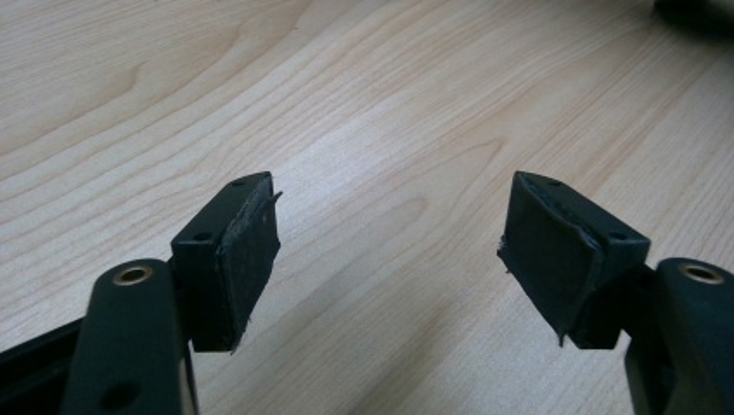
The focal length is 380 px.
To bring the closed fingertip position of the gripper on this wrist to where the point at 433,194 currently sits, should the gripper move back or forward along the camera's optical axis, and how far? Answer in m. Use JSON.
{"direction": "forward", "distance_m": 0.039}

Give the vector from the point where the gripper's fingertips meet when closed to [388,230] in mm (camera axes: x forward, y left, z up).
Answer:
(29, -3, -13)

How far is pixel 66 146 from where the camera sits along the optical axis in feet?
0.469

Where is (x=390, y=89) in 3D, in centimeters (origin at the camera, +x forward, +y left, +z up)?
(17.5, -1.1, 5.5)

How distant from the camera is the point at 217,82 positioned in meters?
0.168

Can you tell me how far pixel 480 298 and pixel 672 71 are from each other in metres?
0.180

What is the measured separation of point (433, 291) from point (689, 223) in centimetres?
11.3

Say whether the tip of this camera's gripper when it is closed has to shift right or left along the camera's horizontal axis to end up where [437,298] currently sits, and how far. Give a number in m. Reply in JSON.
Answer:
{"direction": "right", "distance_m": 0.019}

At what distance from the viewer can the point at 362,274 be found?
12.8cm

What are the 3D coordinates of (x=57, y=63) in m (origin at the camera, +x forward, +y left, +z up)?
(0.164, 0.136, 0.064)

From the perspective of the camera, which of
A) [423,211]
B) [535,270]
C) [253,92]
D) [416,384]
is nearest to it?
[535,270]

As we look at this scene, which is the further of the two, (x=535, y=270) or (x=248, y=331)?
(x=248, y=331)

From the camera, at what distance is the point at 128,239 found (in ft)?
0.414

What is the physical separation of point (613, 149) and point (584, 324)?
0.411 feet

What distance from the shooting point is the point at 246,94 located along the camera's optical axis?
0.165 metres

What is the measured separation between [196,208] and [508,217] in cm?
10.5

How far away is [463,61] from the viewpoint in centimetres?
19.0

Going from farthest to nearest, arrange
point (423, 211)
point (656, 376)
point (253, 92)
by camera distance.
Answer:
point (253, 92) > point (423, 211) > point (656, 376)

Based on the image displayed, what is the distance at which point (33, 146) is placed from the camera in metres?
0.142

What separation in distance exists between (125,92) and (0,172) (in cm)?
5.3

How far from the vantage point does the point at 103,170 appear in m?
0.139

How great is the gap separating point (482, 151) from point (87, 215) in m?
0.152

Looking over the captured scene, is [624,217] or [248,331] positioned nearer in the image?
[248,331]

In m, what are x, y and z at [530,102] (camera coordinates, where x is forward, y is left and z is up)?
(0.179, -0.078, 0.050)

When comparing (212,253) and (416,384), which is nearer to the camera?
(212,253)

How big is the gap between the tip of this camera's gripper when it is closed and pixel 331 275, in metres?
0.037

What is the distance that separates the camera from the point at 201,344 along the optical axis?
7.6 cm
